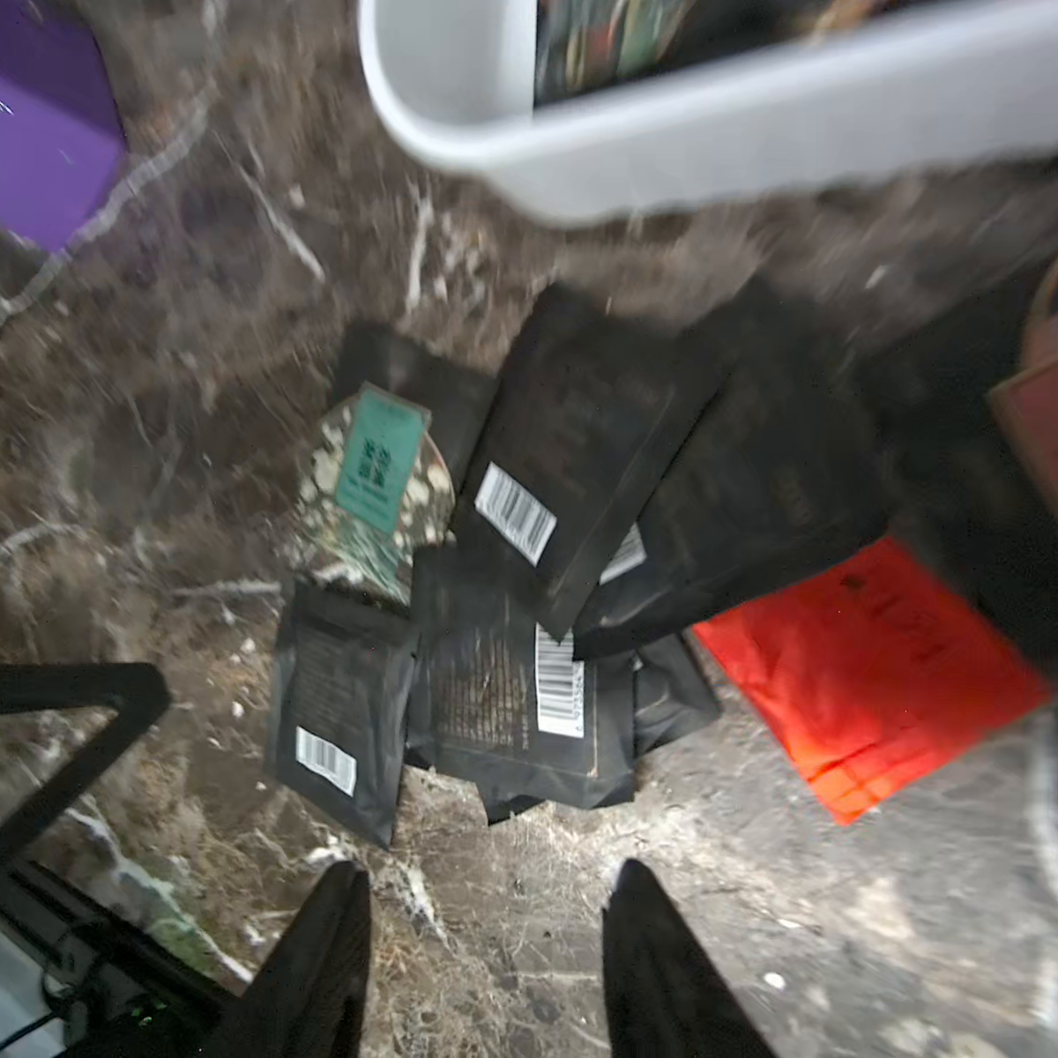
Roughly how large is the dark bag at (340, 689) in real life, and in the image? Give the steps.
Actual span ≈ 8.9 cm
Edge pixels: (325, 812), (352, 597)
Span in the image = sqrt((352 - 325)^2 + (812 - 597)^2) = 217 px
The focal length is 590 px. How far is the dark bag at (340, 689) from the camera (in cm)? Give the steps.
Distance from the camera = focal length * actual span / span in the image = 590 * 8.9 / 217 = 24.2 cm
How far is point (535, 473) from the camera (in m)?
0.20
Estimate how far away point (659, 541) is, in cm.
17.0
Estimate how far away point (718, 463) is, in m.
0.16
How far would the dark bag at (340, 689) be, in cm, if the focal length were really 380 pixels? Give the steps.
Distance from the camera = focal length * actual span / span in the image = 380 * 8.9 / 217 = 15.6 cm
